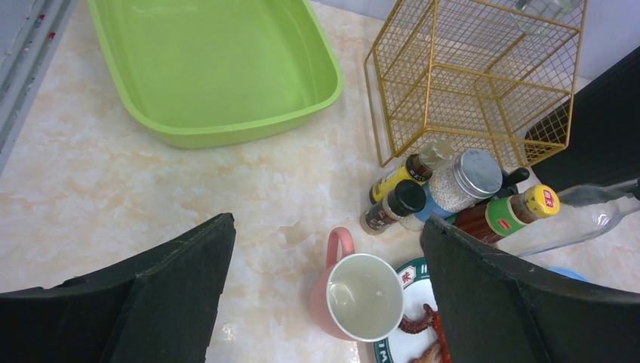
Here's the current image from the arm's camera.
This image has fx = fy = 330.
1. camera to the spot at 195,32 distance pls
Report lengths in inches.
19.7 inches
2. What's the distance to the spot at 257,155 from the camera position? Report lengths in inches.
17.8 inches
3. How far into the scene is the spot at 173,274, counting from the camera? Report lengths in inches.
3.7 inches
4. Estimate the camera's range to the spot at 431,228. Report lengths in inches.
5.4 inches
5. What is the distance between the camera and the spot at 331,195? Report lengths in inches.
18.2 inches
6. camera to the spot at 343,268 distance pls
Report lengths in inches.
13.6 inches
